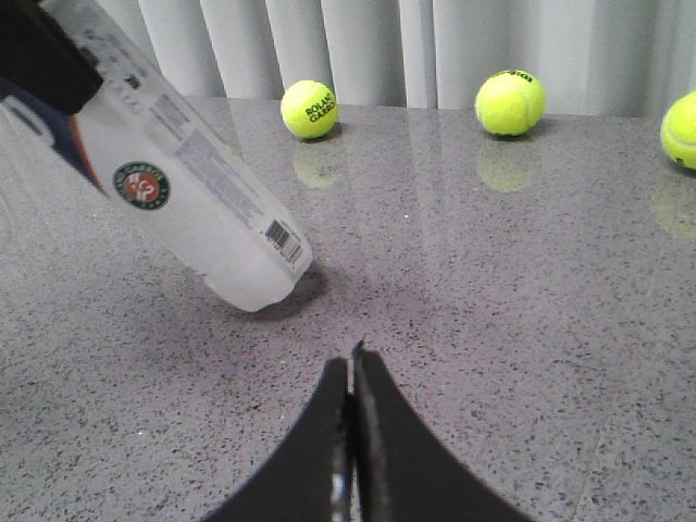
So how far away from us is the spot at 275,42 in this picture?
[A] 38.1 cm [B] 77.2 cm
B

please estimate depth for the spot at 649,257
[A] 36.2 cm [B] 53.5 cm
A

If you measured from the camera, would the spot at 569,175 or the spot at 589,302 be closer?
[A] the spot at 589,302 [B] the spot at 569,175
A

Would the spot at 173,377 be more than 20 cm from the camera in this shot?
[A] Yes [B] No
A

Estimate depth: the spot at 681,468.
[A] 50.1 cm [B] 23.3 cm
B

